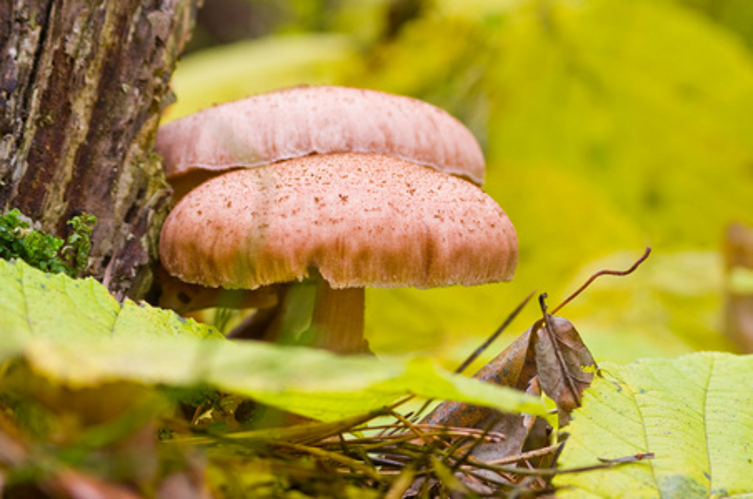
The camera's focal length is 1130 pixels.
How much distance separates the camera from the thin stick at pixel column 482, row 348 (inches)? Round it.
=> 9
Can u tell how long the mushroom at pixel column 340, row 233 is
Report lengths in inches. Round it.
=> 3
Could you estimate how far the mushroom at pixel column 340, row 233 is from the camera (inches)? Round it.
=> 9
